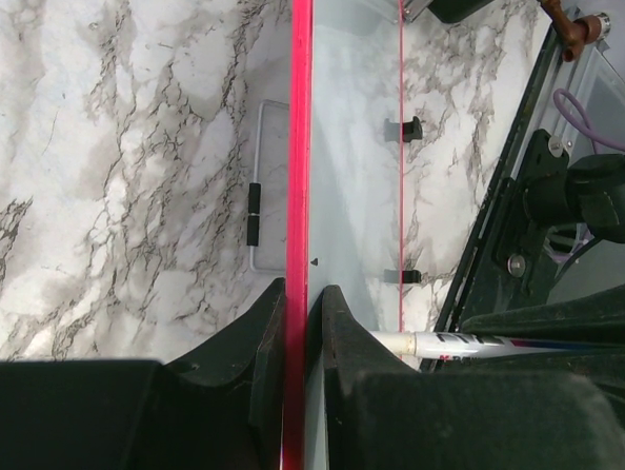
How far away does the surface at (163, 42) sit from the point where this was shot?
34.0 cm

the depth at the surface at (450, 179)?
47.0 cm

Which sits in front relative to the camera, the surface at (494, 455) or the surface at (185, 195)?
The surface at (494, 455)

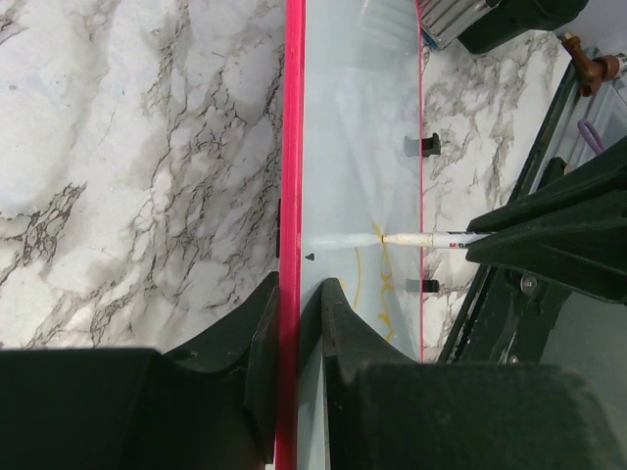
How far away does the surface at (463, 56) sit from the point where this was shot?
47.1 cm

the depth at the surface at (540, 241)?
19.2 cm

Which sits in front relative to the camera, the surface at (67, 54) or the surface at (439, 170)?
The surface at (67, 54)

